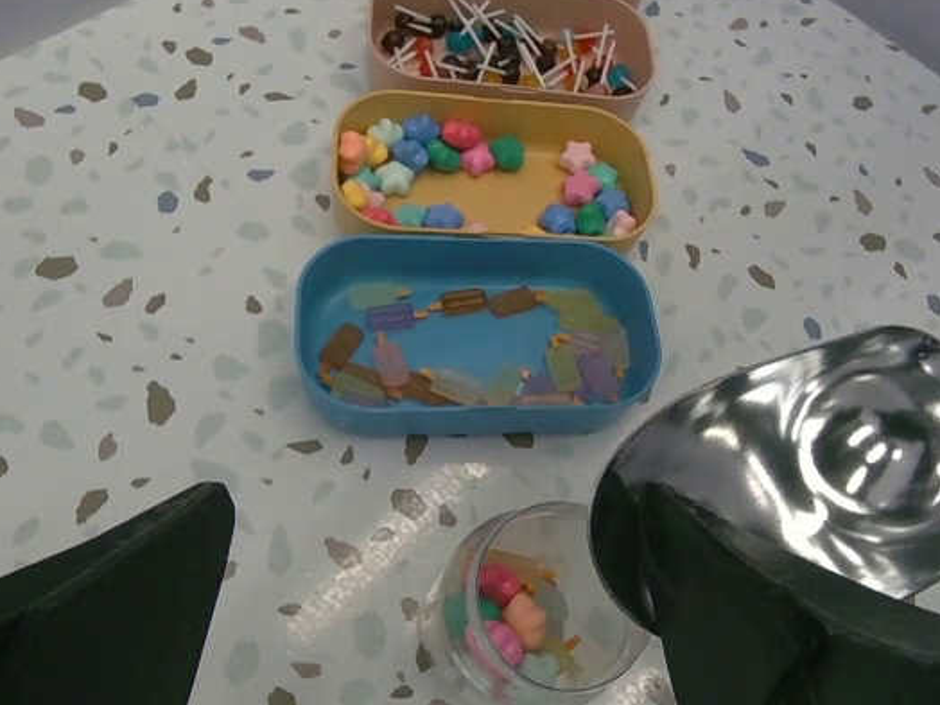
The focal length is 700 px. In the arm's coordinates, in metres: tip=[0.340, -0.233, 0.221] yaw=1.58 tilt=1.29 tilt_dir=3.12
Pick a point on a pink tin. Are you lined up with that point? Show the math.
Pink tin: pixel (379, 27)
Where the gripper would land if lowered vertically: (399, 621)
Offset right in the image ~ -0.029 m
Offset up in the image ~ 0.373 m
Image right, in the arm's axes = (cos(yaw), sin(yaw)) = (cos(1.58), sin(1.58)) = (-0.009, 1.000)
Image up, in the arm's axes = (-sin(yaw), cos(yaw)) = (-1.000, -0.009)
Move = offset right * image right + offset up * image up = -0.029 * (-0.009, 1.000) + 0.373 * (-1.000, -0.009) = (-0.373, -0.032) m
New position = tip + move = (0.340, -0.233) + (-0.373, -0.032) = (-0.033, -0.265) m
Length of the move = sqrt((-0.373)**2 + (-0.032)**2) = 0.374 m
Lined up (within 0.02 m)? 0.374 >= 0.02, so no
